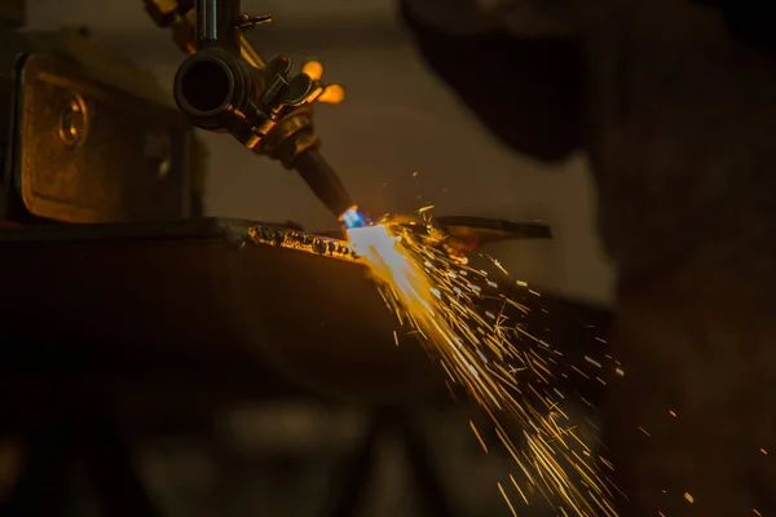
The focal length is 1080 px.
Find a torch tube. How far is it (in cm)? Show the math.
Pixel: (323, 181)
Edges: (301, 153), (345, 211)
Span in the image = √((345 − 301)² + (211 − 153)²) = 73 px
True span ≈ 5.5 cm
Distance from the camera = focal length × true span ÷ span in the image = 1080 × 5.5 ÷ 73 = 81.4 cm
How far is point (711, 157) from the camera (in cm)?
104.3
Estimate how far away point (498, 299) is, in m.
0.921
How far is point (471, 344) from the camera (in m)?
0.942
